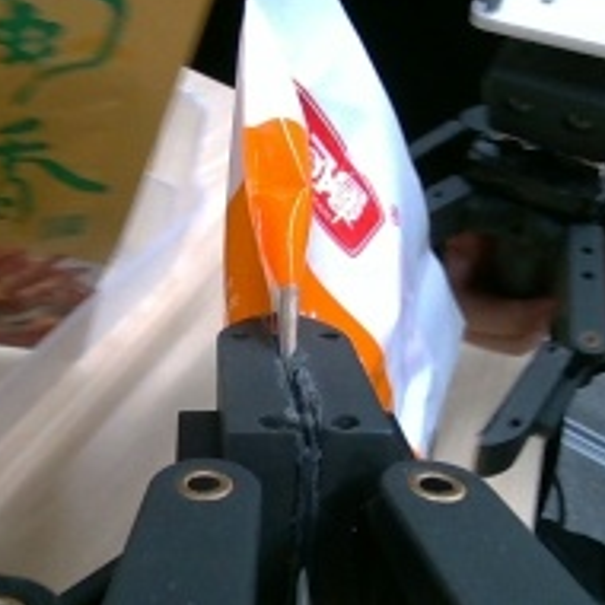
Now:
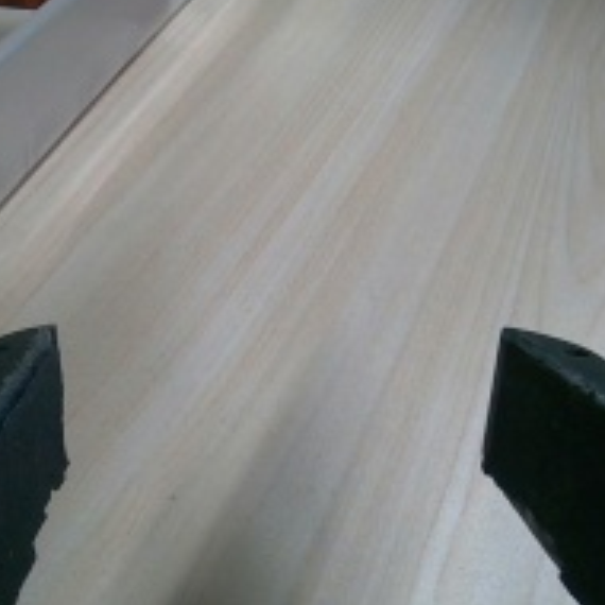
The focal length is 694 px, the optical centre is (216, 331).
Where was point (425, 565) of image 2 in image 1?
out of view
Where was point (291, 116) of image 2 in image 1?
[163, 430]
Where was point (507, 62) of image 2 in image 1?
hidden
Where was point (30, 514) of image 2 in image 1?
on the gripper
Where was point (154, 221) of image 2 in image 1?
[56, 508]
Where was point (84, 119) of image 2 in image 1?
[15, 427]
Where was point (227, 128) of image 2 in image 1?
[117, 438]
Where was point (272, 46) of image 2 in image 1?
[156, 375]
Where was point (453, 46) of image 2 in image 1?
hidden
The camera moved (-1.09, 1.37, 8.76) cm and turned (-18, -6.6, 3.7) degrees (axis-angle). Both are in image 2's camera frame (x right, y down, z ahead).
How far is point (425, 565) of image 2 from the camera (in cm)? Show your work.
In image 1: out of view, so can't triangulate
Depth by eye ≈ 14.5 cm
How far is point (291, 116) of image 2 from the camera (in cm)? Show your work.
In image 1: (163, 430)
Lens distortion: small
Without the rotation = (163, 430) rotated by (18, 6.6, -3.7) degrees = (243, 211)
Parallax in y = 211 − 116 = 95 px
Pixels from centre = 211 − 331 = -120 px
Depth = (focal length × move down − pixels from centre × move ahead) ÷ parallax = (694 × 1.37 − (-120) × 8.76) ÷ 95 = (950.78 − (-1051.2)) ÷ 95 = 2001.98 ÷ 95 = 21.1 cm
